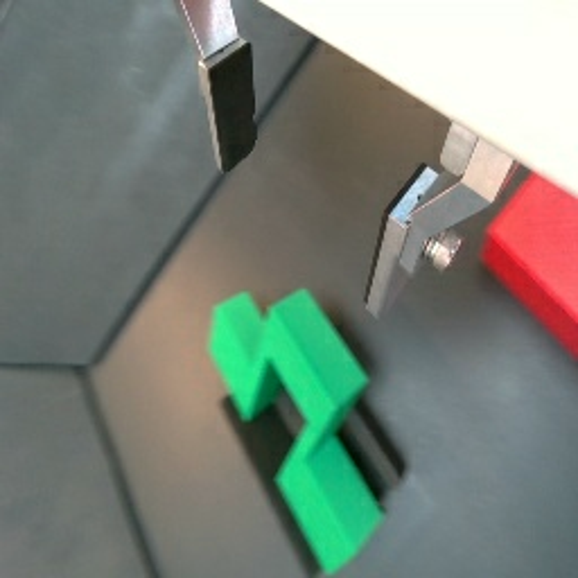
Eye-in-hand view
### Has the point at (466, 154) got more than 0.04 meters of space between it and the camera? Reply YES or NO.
YES.

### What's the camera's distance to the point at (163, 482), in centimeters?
34 centimeters.

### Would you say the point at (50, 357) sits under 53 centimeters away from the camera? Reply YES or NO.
YES.

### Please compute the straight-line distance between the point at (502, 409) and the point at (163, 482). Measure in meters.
0.30 meters.

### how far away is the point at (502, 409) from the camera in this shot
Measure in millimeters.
241 millimeters.

